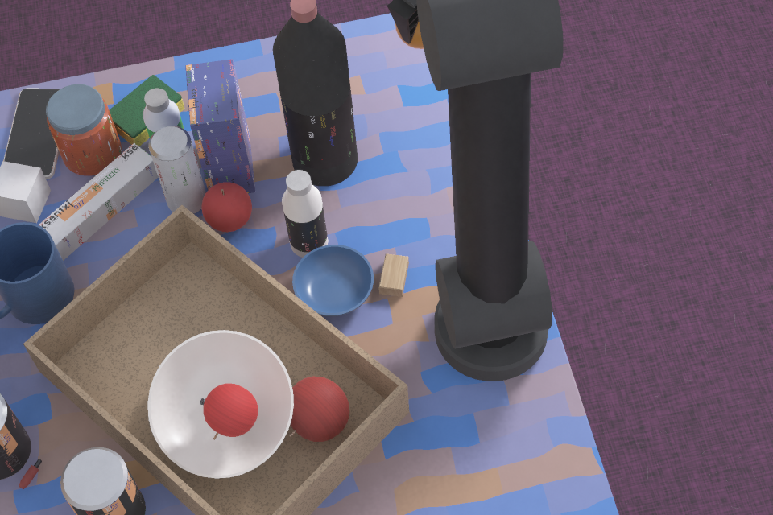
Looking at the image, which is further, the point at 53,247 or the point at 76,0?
the point at 76,0

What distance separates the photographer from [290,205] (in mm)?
1667

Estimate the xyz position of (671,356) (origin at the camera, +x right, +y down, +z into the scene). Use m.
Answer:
(0.516, 0.178, 2.474)

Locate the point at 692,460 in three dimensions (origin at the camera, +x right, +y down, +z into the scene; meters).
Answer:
(0.529, 0.352, 2.370)

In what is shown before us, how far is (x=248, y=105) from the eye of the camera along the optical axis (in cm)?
188.7

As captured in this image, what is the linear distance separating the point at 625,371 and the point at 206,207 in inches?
39.81

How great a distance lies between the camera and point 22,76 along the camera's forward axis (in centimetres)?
287.2

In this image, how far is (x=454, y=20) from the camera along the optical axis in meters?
1.23

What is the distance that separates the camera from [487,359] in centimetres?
163.2

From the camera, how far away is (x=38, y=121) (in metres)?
1.88

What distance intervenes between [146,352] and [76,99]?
1.140ft

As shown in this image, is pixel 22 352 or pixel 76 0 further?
pixel 76 0

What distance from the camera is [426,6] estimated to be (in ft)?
4.11

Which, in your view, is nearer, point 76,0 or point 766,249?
point 766,249

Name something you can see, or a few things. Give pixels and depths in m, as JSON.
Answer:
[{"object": "bowl", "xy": [333, 280], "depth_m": 1.733}, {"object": "can", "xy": [177, 168], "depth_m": 1.702}]

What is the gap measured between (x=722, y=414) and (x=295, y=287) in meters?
1.03

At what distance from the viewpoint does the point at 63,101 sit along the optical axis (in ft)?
5.80

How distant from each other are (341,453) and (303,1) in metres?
0.52
